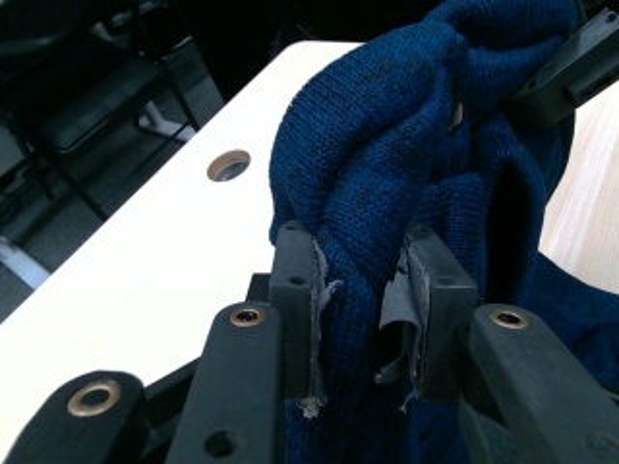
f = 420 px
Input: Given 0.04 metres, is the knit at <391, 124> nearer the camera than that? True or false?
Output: false
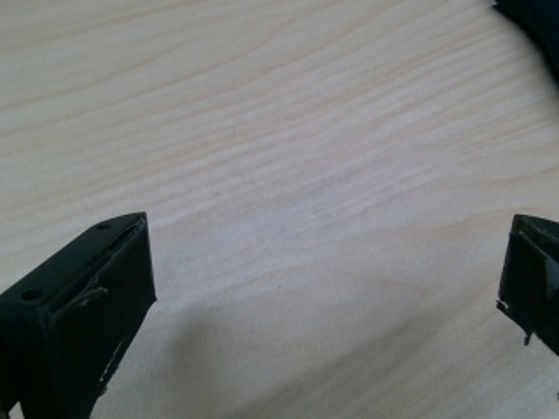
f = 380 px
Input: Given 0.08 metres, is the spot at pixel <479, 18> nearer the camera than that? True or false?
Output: false
